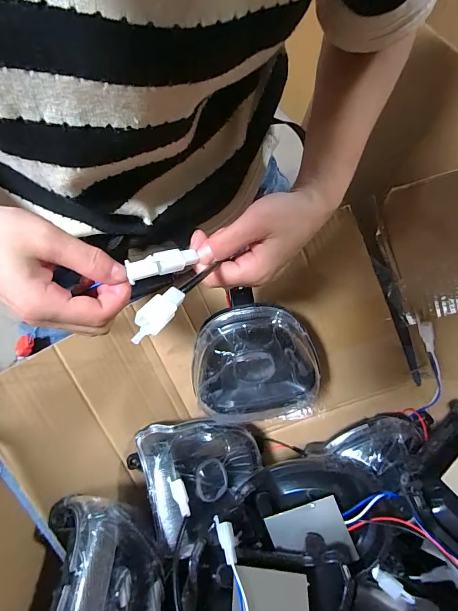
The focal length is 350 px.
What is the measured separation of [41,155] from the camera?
19.2cm

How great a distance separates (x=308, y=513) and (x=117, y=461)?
0.195 meters

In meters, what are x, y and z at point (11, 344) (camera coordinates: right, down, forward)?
(-0.483, 0.086, 0.773)

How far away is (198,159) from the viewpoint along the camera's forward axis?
0.894 ft

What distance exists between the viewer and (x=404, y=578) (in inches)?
12.88

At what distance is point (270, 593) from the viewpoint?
0.287m

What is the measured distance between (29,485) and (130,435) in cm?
9.8

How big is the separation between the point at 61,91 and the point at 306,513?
371mm

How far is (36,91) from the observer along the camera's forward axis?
162 mm

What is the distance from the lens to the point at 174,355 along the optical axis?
40.0cm

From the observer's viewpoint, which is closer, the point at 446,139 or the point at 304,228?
the point at 304,228

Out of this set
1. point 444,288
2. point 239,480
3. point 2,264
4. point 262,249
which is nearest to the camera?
point 2,264

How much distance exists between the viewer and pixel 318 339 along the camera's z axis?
392 millimetres

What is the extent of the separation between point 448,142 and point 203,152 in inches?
11.52

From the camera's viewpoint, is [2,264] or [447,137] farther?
[447,137]

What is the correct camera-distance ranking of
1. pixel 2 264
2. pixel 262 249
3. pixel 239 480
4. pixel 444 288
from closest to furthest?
pixel 2 264
pixel 262 249
pixel 444 288
pixel 239 480

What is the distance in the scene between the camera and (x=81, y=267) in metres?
0.206

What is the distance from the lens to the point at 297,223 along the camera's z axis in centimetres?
24.2

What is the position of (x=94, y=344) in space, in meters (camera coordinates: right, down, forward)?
(-0.139, 0.040, 0.358)

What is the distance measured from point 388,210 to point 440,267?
0.239 ft

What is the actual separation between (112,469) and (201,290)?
0.206 meters

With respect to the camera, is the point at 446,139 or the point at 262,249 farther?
the point at 446,139

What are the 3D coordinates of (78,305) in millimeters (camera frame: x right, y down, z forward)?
(-88, 0, 203)
